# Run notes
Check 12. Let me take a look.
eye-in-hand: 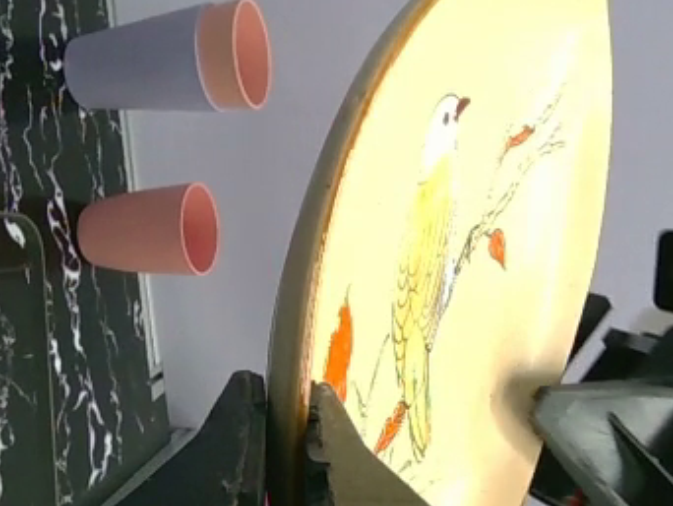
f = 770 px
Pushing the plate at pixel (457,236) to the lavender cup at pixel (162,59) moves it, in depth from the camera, farther
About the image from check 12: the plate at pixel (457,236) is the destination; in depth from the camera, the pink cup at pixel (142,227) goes closer
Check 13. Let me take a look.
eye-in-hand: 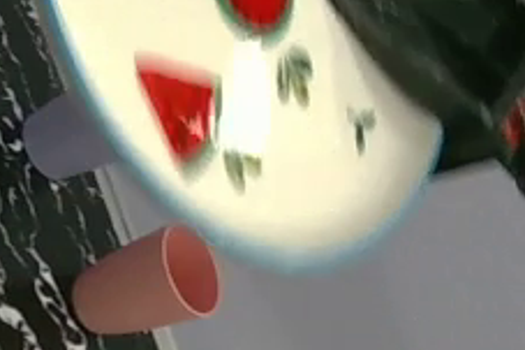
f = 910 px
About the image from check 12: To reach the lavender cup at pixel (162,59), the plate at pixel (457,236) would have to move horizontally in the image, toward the left.
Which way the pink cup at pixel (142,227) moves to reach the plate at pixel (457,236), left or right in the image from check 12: right.
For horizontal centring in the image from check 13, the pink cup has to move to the right.
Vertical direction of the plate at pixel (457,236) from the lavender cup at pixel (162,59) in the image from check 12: down
